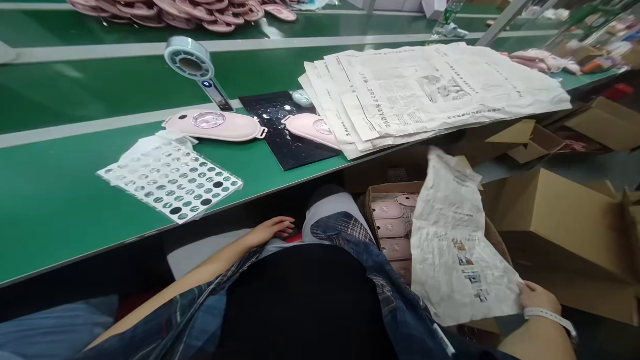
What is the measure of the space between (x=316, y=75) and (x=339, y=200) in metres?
0.461

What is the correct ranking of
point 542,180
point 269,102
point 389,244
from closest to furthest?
point 269,102 → point 389,244 → point 542,180

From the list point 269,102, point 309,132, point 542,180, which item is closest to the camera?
point 309,132

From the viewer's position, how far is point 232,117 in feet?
1.226

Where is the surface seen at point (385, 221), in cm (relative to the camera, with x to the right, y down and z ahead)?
(27.6, 23.2, 63.7)

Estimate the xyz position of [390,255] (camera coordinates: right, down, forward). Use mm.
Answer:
(267, 379, 570)

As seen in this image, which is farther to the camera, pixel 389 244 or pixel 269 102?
pixel 389 244

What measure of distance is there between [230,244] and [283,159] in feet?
0.889

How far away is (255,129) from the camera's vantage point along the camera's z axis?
38.3cm

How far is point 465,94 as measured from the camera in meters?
0.330

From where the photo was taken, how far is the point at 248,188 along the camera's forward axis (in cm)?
34.0

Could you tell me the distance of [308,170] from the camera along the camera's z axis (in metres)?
0.356

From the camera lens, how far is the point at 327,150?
1.215ft

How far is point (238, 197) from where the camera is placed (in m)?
0.333

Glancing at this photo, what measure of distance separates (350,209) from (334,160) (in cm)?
23.0

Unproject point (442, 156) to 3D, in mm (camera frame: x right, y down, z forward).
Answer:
(358, -90, 419)

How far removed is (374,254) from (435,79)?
56.5cm

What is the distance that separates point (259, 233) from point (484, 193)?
1.532 m

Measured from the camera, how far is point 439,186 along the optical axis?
408 millimetres

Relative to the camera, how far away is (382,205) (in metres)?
0.664

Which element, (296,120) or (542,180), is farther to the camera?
(542,180)

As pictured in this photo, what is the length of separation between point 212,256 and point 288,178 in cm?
25.5

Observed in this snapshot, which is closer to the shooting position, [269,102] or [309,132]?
[309,132]
